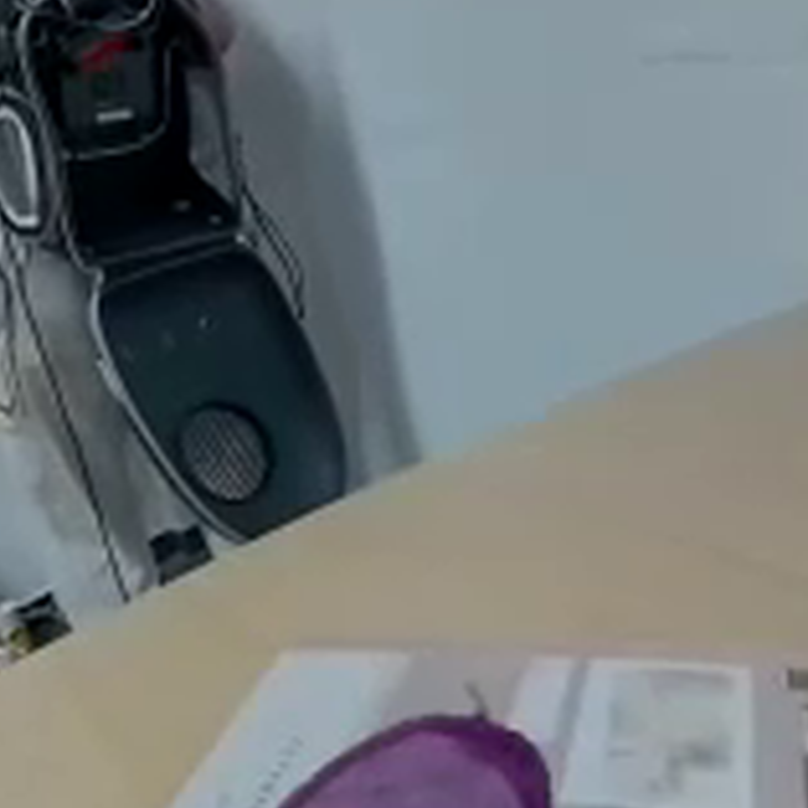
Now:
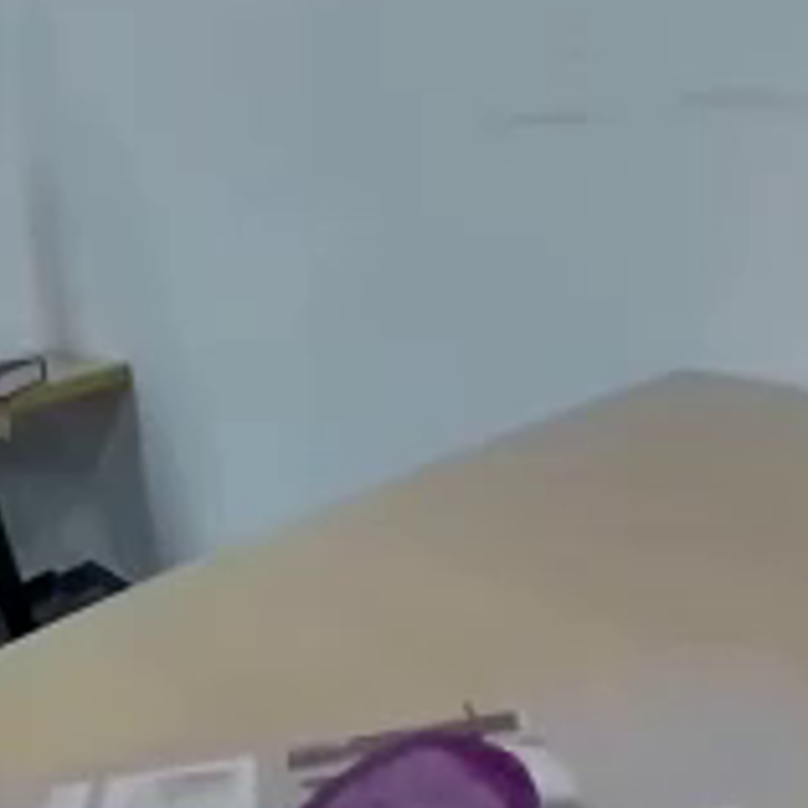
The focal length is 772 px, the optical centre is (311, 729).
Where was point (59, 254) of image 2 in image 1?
hidden
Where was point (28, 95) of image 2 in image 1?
hidden
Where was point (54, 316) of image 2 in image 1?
hidden
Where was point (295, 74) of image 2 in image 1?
[432, 23]
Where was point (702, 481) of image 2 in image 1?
out of view
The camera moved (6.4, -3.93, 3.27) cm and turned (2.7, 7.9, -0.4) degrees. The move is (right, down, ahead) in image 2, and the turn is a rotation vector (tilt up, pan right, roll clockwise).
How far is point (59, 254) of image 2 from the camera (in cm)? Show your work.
Match in image 1: hidden, so can't triangulate
Estimated depth ≈ 152.2 cm
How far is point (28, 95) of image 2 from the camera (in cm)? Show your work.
Match in image 1: hidden, so can't triangulate
Estimated depth ≈ 129.2 cm
